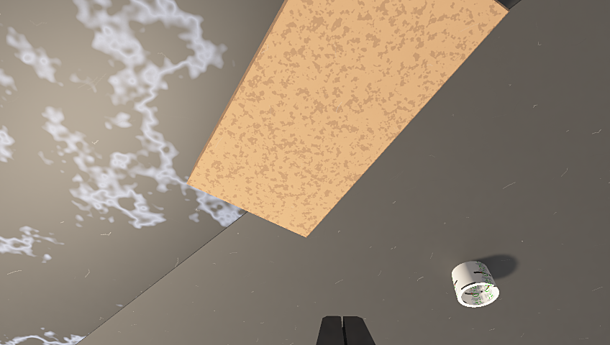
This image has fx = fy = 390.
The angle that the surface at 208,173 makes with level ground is 0°.
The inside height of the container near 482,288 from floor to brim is 1.8cm.
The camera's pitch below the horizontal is 53°.
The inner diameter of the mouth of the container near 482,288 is 2.5cm.
